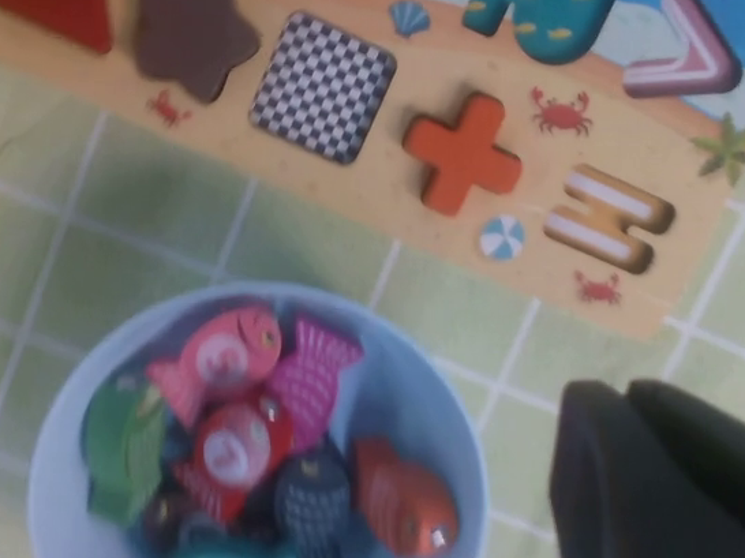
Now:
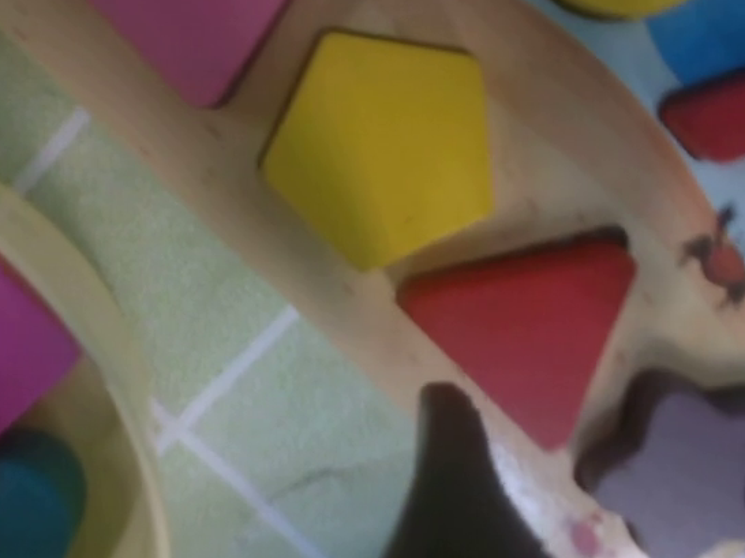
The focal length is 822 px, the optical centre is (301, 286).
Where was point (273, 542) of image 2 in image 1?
[1, 200]
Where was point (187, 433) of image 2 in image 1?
out of view
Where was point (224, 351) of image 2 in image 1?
out of view
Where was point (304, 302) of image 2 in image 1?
out of view
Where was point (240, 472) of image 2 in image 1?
out of view
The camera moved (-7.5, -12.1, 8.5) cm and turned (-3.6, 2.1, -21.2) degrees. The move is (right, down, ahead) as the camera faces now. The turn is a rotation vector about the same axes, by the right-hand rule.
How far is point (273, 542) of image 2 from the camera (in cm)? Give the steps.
Same point in image 1: (1, 200)
Lens distortion: small
Corrected for the turn = (1, 200) rotated by (3.6, -2.1, 21.2) degrees = (26, 36)
Disparity in y = 36 - 542 = -506 px
Pixels from centre = 36 - 286 = -250 px
Depth = (focal length × move down - pixels from centre × move ahead) / disparity = (822 × (-12.1) - (-250) × 8.5) / (-506) = (-9946.2 - (-2125)) / (-506) = -7821.2 / (-506) = 15.5 cm
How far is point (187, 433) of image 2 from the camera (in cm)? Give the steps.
Same point in image 1: out of view, so can't triangulate
Estimated depth ≈ 14.8 cm
